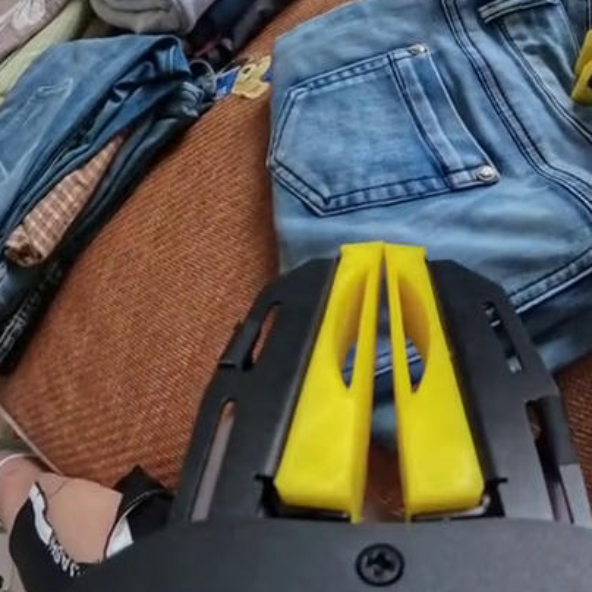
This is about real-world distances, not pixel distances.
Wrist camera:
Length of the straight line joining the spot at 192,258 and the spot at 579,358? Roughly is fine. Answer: 60 cm
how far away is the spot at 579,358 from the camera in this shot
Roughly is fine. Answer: 40 cm
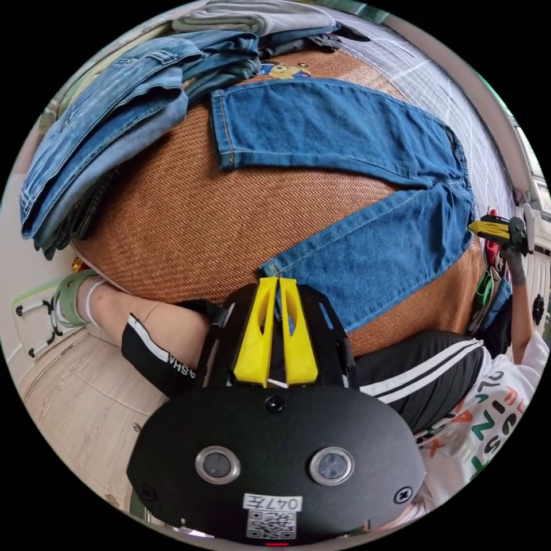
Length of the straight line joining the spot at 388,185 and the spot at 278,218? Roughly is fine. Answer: 40 cm
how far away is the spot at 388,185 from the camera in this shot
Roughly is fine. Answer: 40 cm
